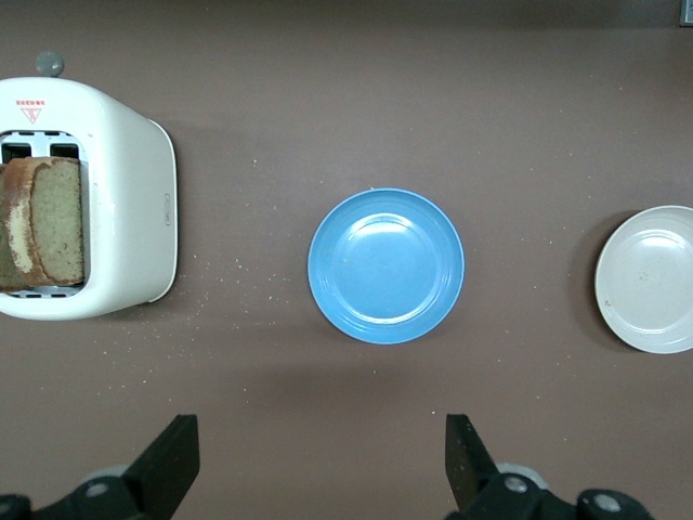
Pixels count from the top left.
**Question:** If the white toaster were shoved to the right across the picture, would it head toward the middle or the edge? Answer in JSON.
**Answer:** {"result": "the middle"}

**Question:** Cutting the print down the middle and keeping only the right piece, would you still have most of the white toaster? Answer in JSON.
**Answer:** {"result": "no"}

